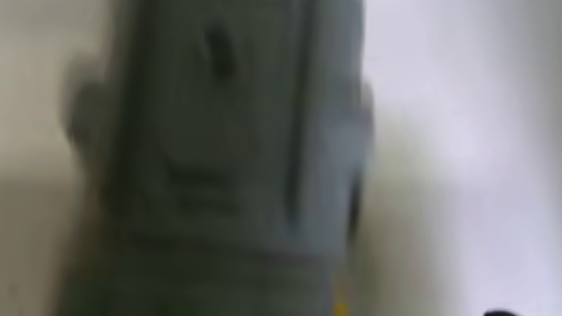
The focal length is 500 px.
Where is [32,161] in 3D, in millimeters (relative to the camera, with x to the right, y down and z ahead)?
(-68, 1, 128)

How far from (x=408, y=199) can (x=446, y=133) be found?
2.2cm

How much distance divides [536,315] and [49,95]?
142 millimetres

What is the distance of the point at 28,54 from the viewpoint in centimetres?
13.5

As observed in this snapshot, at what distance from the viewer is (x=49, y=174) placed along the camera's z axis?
12.7cm

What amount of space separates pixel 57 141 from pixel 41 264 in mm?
34

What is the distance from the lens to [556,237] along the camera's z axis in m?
0.139

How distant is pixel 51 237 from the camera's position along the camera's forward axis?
0.123m

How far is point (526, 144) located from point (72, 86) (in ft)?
0.413

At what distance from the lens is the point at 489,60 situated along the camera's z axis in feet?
0.493

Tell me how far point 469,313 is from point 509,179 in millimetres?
38

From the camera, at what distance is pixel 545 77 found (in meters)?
0.151

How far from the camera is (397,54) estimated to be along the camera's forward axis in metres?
0.148

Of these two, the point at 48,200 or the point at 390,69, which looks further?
the point at 390,69

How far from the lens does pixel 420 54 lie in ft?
0.488

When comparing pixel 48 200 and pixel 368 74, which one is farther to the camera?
pixel 368 74

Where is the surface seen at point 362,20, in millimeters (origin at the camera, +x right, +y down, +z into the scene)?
(22, -39, 148)

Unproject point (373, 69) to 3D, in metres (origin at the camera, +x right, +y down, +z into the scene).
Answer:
(0.025, -0.025, 0.146)

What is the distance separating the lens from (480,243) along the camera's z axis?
136 millimetres

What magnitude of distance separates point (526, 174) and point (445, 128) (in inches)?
0.95
